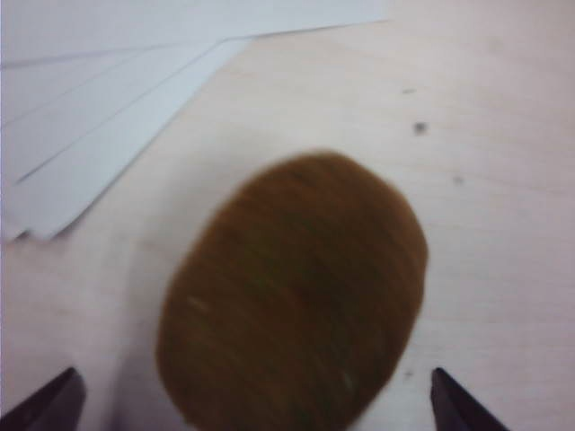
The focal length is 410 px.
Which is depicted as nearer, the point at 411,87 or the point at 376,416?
the point at 376,416

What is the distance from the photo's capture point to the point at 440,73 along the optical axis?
0.517 feet

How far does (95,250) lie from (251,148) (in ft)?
0.185

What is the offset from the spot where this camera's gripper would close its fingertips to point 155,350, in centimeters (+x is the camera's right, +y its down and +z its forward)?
(-3.0, 0.2, 2.1)

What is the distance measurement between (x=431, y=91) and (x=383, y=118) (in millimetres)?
24

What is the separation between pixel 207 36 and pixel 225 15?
0.011m

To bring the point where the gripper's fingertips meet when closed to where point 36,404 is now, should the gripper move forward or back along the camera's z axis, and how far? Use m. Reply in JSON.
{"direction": "back", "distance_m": 0.017}

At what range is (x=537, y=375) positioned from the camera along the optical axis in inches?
5.70

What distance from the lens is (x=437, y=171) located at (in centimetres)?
14.9

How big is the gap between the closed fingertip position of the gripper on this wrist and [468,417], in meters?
0.046

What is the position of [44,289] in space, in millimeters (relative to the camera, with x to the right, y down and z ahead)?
(-69, 21, 115)

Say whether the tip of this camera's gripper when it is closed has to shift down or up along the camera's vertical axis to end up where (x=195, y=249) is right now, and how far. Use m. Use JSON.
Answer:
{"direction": "up", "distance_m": 0.027}

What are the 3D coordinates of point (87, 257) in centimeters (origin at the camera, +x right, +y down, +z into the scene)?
(-5.9, 1.2, 11.8)

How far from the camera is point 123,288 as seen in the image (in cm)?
11.9

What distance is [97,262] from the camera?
119mm

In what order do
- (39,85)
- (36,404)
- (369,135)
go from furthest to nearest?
(369,135)
(39,85)
(36,404)

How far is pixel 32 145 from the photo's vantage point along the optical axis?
0.395 ft

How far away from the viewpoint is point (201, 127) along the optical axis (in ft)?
0.435

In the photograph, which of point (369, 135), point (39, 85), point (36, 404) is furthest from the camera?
point (369, 135)

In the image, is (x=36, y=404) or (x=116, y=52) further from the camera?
(x=116, y=52)

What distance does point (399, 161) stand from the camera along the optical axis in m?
0.147

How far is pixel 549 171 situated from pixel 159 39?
151 millimetres

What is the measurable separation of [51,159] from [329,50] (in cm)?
9.9

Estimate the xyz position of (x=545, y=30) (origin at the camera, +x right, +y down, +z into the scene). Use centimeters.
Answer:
(10.7, -7.8, 17.3)

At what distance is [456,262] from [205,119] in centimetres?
9.9

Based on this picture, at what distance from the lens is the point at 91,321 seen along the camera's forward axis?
11.6 centimetres

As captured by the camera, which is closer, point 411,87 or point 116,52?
point 116,52
